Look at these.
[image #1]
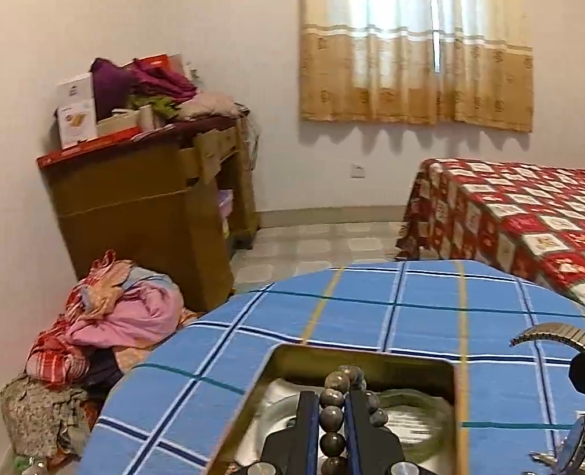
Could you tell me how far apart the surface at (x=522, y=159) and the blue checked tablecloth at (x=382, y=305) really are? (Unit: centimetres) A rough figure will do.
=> 233 cm
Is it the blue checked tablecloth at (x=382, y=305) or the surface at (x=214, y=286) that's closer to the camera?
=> the blue checked tablecloth at (x=382, y=305)
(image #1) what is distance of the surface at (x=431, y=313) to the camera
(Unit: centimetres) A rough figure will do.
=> 36 cm
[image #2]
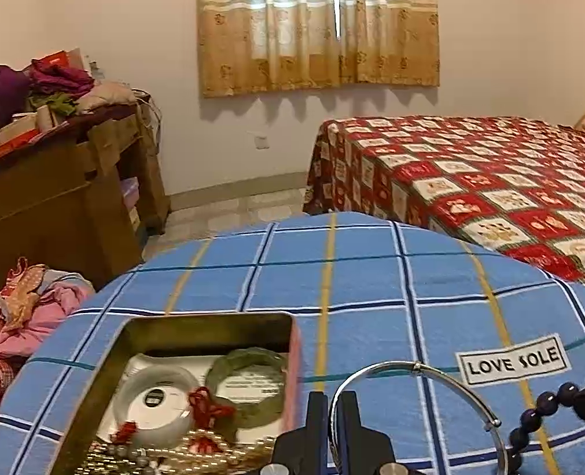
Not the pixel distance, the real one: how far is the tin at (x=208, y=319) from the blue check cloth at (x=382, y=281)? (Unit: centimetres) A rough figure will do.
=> 17 cm
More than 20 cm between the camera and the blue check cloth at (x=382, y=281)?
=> yes
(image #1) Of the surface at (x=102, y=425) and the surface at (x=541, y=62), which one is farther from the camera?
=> the surface at (x=541, y=62)
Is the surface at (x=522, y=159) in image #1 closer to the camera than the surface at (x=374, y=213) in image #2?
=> no
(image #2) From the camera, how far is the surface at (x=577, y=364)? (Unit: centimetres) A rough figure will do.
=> 20 cm
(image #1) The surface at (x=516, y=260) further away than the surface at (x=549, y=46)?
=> no
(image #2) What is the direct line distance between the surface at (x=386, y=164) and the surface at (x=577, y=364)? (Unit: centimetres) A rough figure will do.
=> 65 cm
